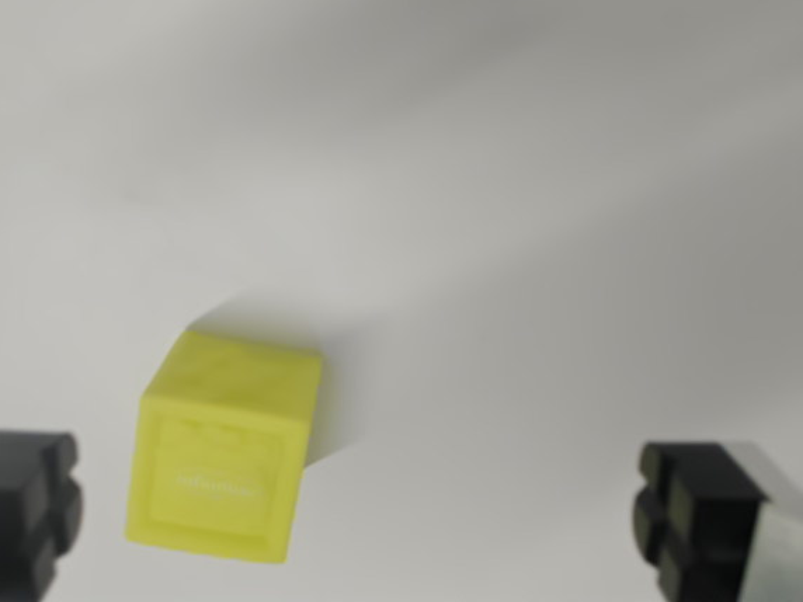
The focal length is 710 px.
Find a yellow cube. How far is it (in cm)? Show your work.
Pixel: (228, 404)
Edge pixels: (201, 552), (239, 340)
Size in pixels = √((239 - 201)² + (552 - 340)²) = 215 px
Physical size ≈ 7.5 cm
Distance = focal length · physical size / size in pixels = 710 · 7.5 / 215 = 24.8 cm
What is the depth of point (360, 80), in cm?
24.7
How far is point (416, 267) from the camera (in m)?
0.27
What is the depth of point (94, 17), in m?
0.24
